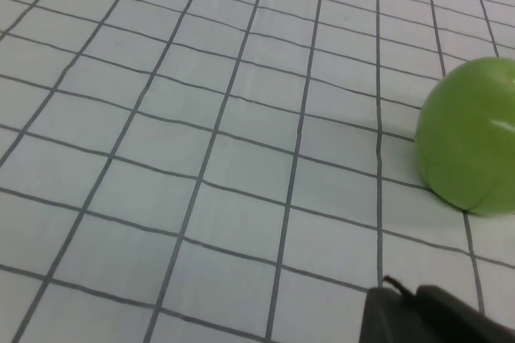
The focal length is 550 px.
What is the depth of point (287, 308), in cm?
23.6
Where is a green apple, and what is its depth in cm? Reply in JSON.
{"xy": [497, 137], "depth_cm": 26.3}
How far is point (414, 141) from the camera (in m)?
0.303
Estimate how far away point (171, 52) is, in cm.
35.3
